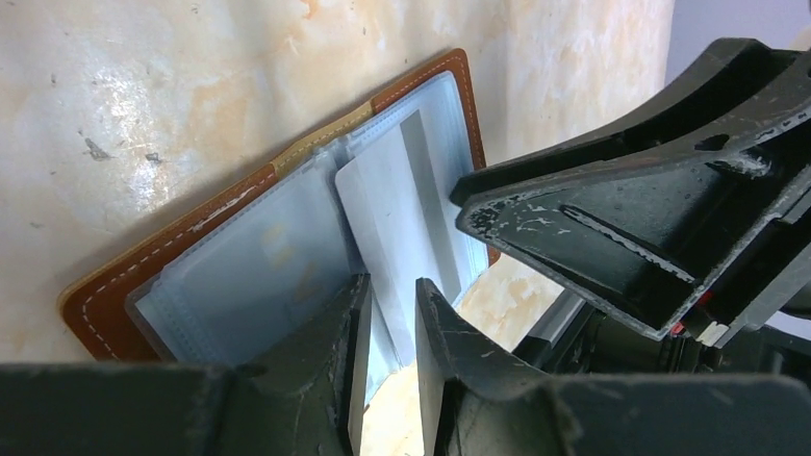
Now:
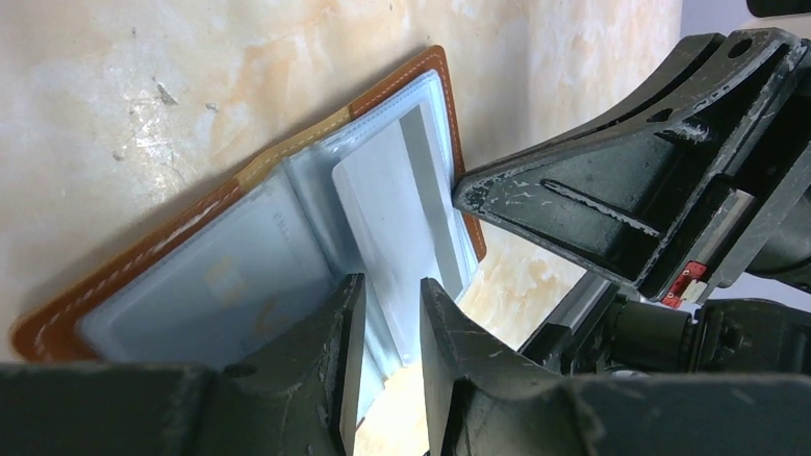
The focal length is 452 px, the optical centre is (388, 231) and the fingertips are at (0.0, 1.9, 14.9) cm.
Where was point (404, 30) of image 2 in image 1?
[379, 55]
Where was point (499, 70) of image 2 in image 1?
[482, 89]
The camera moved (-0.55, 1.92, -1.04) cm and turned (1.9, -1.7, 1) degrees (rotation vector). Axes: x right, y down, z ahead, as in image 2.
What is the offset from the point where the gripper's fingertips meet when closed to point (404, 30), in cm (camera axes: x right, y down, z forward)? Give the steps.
In image 1: (379, 55)
Lens distortion: small
Without the rotation = (379, 55) rotated by (-1.9, 1.7, -1) degrees = (390, 72)
Parallax in y = 72 - 30 = 42 px
Pixels from centre = 72 - 231 = -159 px
Depth = (focal length * move down - pixels from centre * move ahead) / parallax = (452 * 1.92 - (-159) * (-1.04)) / 42 = (867.84 - 165.36) / 42 = 702.48 / 42 = 16.7 cm
Right of the camera = (x - centre x) * depth / focal length = (404 - 388) * 16.7 / 452 = 0.6 cm
Down from the camera = (y - centre y) * depth / focal length = (30 - 231) * 16.7 / 452 = -7.4 cm
Offset = (right, down, depth) - fingertips = (0.6, -7.4, 16.7) - (0.0, 1.9, 14.9) = (0.6, -9.3, 1.8) cm
Between the fingers? no
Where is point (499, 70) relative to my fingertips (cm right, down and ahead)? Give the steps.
In image 1: (482, 89)
Lens distortion: small
Without the rotation = (482, 89) rotated by (-1.9, 1.7, -1) degrees = (493, 103)
Parallax in y = 103 - 70 = 33 px
Pixels from centre = 103 - 231 = -128 px
Depth = (focal length * move down - pixels from centre * move ahead) / parallax = (452 * 1.92 - (-128) * (-1.04)) / 33 = (867.84 - 133.12) / 33 = 734.72 / 33 = 22.3 cm
Right of the camera = (x - centre x) * depth / focal length = (499 - 388) * 22.3 / 452 = 5.5 cm
Down from the camera = (y - centre y) * depth / focal length = (70 - 231) * 22.3 / 452 = -7.9 cm
Offset = (right, down, depth) - fingertips = (5.5, -7.9, 22.3) - (0.0, 1.9, 14.9) = (5.5, -9.8, 7.4) cm
Between the fingers? no
